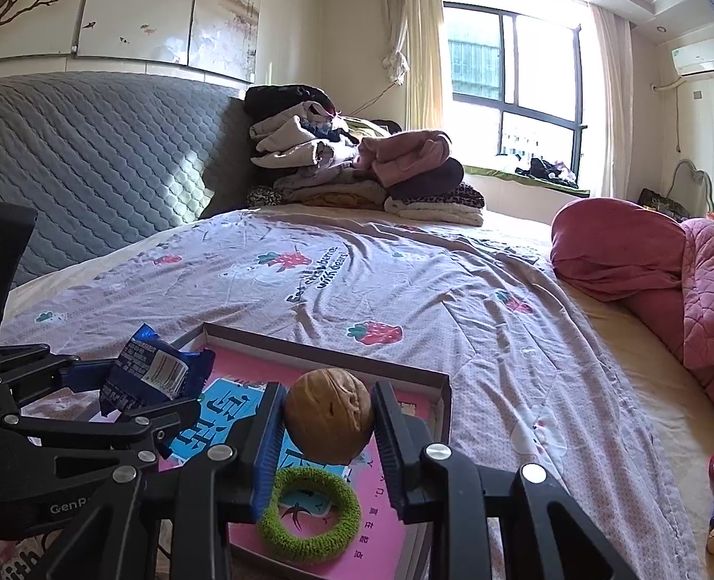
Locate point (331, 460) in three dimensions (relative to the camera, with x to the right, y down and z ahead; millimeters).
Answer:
(-8, 56, 97)

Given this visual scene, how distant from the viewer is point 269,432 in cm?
8.0

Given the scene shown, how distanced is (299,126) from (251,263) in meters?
0.863

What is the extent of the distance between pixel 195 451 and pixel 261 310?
264 mm

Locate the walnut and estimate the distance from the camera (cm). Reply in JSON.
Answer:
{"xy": [329, 416], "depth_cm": 9.7}

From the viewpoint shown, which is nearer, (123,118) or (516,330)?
(516,330)

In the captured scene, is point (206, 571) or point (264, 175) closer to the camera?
point (206, 571)

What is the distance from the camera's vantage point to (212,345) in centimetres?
37.9

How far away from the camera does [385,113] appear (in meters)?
2.429

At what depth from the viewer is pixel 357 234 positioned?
856mm

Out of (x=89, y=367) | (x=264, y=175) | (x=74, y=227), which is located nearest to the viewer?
(x=89, y=367)

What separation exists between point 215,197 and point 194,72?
28.46 inches

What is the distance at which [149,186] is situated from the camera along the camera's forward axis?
846mm

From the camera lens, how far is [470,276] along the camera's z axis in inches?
24.65

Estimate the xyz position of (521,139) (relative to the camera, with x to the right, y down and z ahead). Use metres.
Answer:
(1.756, -1.592, 2.840)

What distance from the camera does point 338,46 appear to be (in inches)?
89.88

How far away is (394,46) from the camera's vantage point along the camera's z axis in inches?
84.37

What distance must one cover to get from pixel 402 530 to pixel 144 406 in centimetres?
18.5
